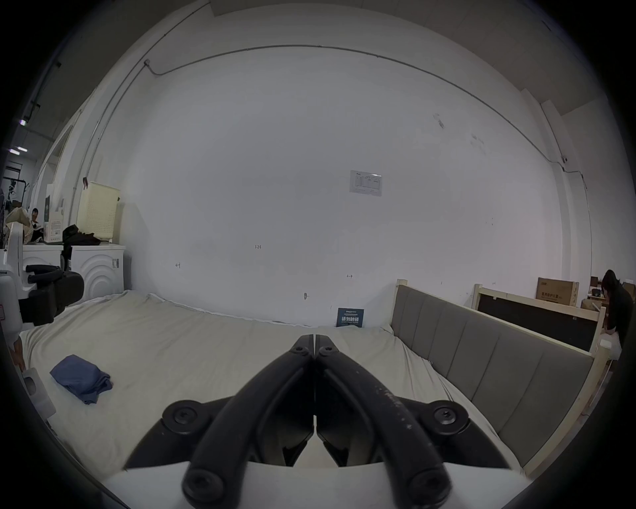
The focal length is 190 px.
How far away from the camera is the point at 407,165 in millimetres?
1214

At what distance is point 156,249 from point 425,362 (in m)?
1.903

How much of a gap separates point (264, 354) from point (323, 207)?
917 millimetres

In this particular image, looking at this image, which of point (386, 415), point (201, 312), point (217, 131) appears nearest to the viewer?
point (386, 415)

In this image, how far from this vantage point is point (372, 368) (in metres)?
0.644

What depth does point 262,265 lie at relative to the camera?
1185mm

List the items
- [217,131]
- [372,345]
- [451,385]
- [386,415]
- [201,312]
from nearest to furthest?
[386,415]
[451,385]
[372,345]
[201,312]
[217,131]

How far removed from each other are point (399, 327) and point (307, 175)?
1.119 meters

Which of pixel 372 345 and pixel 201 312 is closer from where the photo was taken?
pixel 372 345

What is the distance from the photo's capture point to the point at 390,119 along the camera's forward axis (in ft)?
3.948

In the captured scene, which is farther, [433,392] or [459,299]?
[459,299]

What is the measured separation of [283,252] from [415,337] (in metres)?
0.912

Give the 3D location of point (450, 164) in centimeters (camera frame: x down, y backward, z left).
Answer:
(-77.1, -122.7, -113.5)

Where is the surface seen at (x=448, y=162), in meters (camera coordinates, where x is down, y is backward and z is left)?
(-0.785, -1.226, -1.111)

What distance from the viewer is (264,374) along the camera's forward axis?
67 millimetres

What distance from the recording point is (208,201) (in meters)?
1.165

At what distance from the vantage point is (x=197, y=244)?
1.165 m

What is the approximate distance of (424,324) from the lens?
744 millimetres

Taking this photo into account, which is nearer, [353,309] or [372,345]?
[372,345]

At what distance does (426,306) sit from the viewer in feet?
2.520

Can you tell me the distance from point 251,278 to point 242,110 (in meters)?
1.346

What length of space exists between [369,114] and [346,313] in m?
1.527

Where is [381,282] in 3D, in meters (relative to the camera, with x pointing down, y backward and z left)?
(0.184, -1.215, -0.424)
